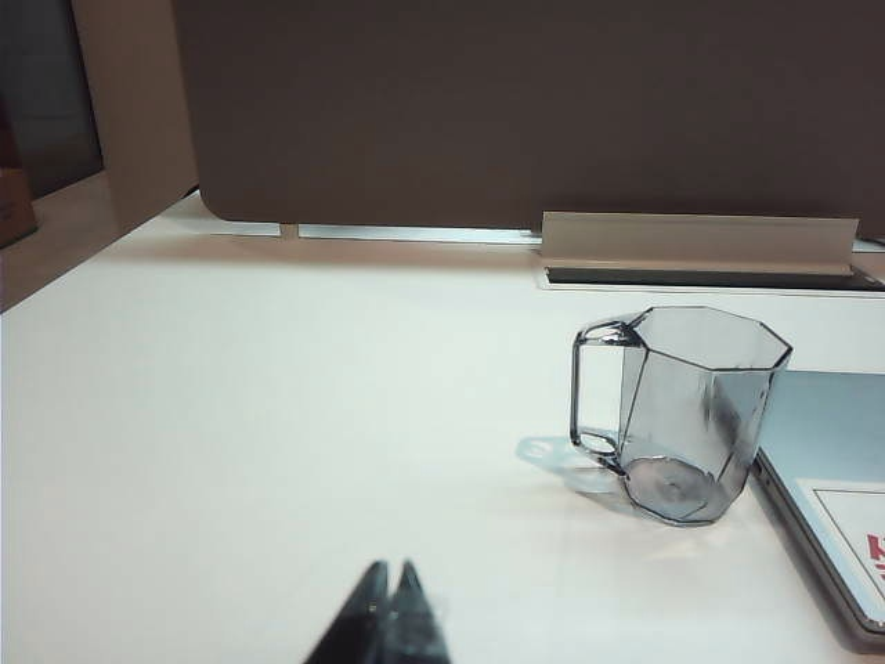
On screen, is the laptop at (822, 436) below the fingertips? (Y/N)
N

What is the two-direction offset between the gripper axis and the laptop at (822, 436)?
23.5 cm to the right, 16.6 cm down

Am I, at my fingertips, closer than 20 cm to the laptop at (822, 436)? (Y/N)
N

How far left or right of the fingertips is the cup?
11.8 cm to the right

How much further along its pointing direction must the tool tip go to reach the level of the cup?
19.6 cm

